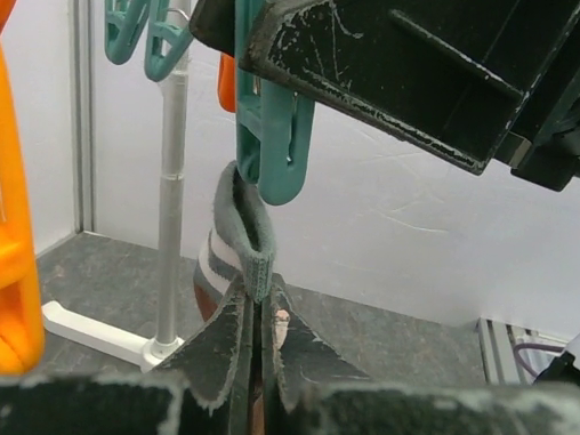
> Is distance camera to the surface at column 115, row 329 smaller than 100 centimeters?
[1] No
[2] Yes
[2] Yes
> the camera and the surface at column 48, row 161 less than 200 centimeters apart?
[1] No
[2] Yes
[2] Yes
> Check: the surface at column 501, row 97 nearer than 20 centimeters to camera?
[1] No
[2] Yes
[2] Yes
